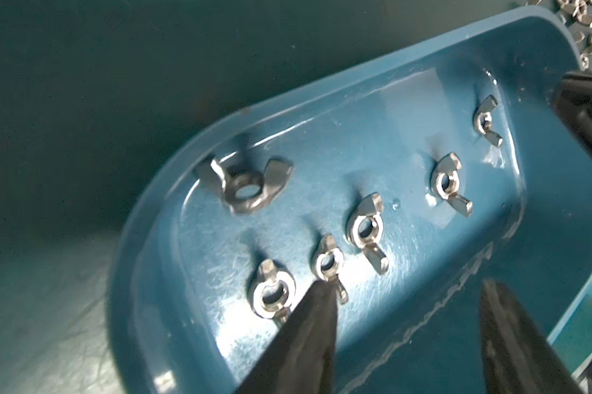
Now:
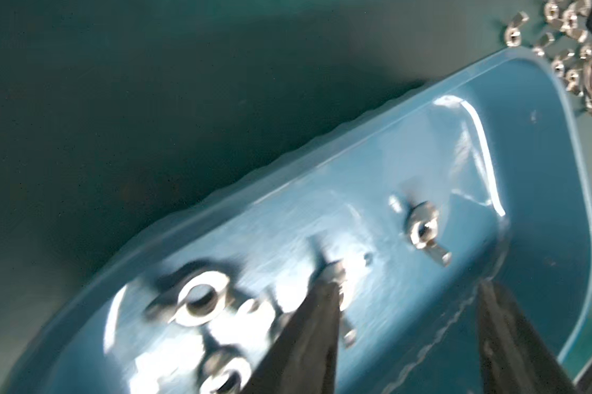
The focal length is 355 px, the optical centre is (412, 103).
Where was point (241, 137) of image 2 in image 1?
[291, 76]
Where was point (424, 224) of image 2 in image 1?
[448, 177]
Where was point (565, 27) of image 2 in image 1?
[576, 12]
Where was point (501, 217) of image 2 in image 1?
[518, 182]
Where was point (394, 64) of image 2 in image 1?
[418, 28]
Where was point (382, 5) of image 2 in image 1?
out of view
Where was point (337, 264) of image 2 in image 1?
[372, 196]
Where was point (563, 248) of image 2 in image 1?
[577, 207]
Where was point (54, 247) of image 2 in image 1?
[140, 149]
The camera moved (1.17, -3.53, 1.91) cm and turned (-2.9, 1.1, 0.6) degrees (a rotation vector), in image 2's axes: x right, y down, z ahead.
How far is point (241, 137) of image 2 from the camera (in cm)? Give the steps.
Match in image 1: (291, 76)
Lens distortion: small
With the camera's turn undone = (291, 76) rotated by (2.9, -1.1, -0.6) degrees = (282, 59)
Parallax in y = 59 - 137 = -78 px
Pixels from centre = 59 - 103 = -44 px
Depth = (focal length * move down - pixels from centre * move ahead) / parallax = (355 * (-3.53) - (-44) * 1.91) / (-78) = (-1253.15 - (-84.04)) / (-78) = -1169.11 / (-78) = 15.0 cm
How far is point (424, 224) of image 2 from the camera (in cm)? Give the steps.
Match in image 1: (448, 177)
Lens distortion: small, but non-square pixels can throw off triangulation
Estimated depth ~ 21.6 cm
